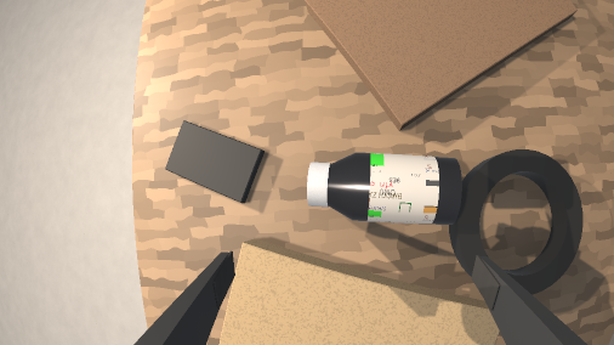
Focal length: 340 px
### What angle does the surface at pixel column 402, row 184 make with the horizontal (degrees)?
4 degrees

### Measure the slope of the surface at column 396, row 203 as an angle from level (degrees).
27 degrees

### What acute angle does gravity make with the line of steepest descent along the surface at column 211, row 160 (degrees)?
90 degrees

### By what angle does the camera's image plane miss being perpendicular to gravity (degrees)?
10 degrees

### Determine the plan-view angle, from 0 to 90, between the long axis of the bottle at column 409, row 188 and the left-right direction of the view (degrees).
4 degrees

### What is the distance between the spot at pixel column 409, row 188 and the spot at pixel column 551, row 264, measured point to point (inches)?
5 inches

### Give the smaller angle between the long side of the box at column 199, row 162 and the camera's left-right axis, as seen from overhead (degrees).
22 degrees

